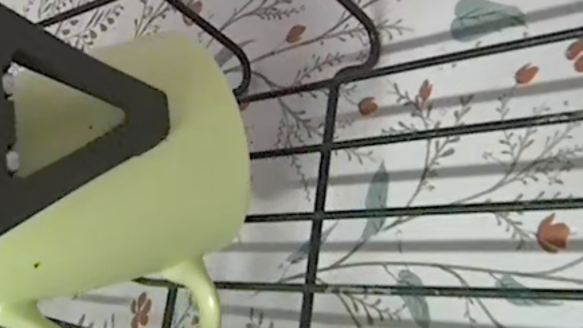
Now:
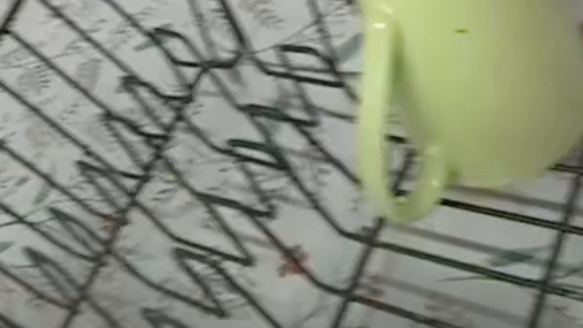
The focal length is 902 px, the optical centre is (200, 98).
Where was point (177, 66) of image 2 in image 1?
hidden
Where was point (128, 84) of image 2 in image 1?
out of view
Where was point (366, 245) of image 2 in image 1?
hidden
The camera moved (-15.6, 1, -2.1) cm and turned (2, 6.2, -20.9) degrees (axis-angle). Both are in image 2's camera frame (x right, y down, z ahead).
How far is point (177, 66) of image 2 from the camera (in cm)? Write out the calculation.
In image 1: hidden, so can't triangulate
Estimated depth ≈ 57.7 cm
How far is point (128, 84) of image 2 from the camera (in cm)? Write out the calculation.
In image 1: out of view, so can't triangulate
Estimated depth ≈ 59.1 cm
